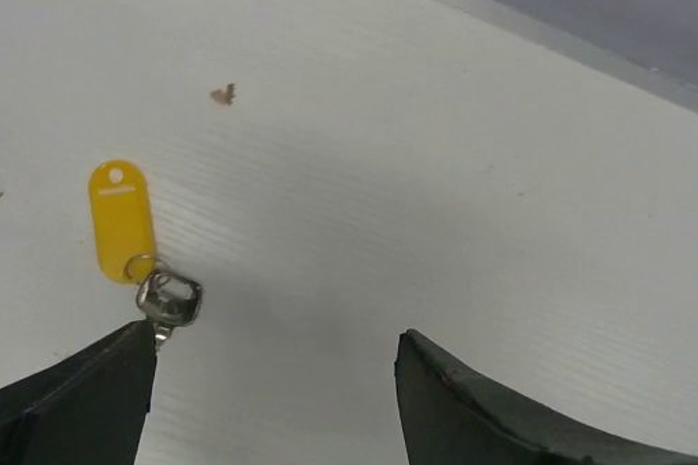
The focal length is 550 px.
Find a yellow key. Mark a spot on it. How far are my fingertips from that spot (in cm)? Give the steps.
Where the fingertips would meet: at (273, 337), depth ≈ 14.9 cm
Yellow key: at (118, 185), depth ≈ 21.7 cm
Forward = object depth - fingertip depth = 21.7 - 14.9 = 6.8 cm
Right of the fingertips ≈ -6.4 cm
Down from the fingertips ≈ -5.3 cm
Straight-line distance = √(forward² + right² + down²) = √(6.8² + (-6.4)² + (-5.3)²) = 10.7 cm
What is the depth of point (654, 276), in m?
0.232
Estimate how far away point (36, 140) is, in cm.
21.5
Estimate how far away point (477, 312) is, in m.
0.230
